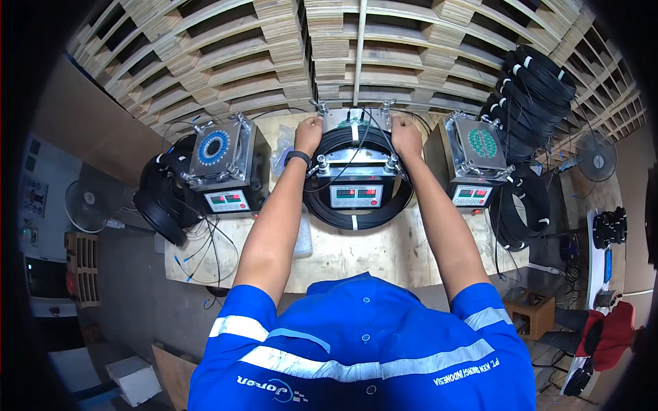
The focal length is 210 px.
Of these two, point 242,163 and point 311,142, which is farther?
point 242,163

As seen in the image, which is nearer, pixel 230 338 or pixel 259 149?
pixel 230 338

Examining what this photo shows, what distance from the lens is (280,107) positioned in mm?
964

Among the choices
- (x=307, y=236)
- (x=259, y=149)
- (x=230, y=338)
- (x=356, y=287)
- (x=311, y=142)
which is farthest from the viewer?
(x=259, y=149)

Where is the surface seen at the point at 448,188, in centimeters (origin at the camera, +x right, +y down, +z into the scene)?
(33.3, -8.6, 59.1)

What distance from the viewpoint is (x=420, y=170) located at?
0.406 meters

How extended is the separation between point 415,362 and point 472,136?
61.5 centimetres

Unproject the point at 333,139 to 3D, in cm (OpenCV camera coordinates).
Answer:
(-1.7, -18.0, 47.7)

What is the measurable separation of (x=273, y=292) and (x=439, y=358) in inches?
9.41

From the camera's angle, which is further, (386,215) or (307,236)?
(307,236)

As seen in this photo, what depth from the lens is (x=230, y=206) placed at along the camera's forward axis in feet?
2.134

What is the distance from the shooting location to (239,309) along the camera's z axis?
0.226m

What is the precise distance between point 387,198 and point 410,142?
0.741 feet

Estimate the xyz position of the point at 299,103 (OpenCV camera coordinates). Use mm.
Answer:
(-202, -562, 931)

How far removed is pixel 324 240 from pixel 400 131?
0.460 meters

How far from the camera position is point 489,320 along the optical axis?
20.2 centimetres

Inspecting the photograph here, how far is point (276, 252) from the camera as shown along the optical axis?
315mm

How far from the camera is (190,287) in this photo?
1391 mm

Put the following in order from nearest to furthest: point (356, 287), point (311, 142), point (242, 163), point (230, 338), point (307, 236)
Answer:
point (230, 338) < point (356, 287) < point (311, 142) < point (242, 163) < point (307, 236)

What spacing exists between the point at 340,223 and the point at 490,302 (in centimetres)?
47.3

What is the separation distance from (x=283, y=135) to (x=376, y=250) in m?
0.529

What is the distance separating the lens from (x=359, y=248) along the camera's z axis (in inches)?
29.44

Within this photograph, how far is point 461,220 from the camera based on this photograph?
1.114ft
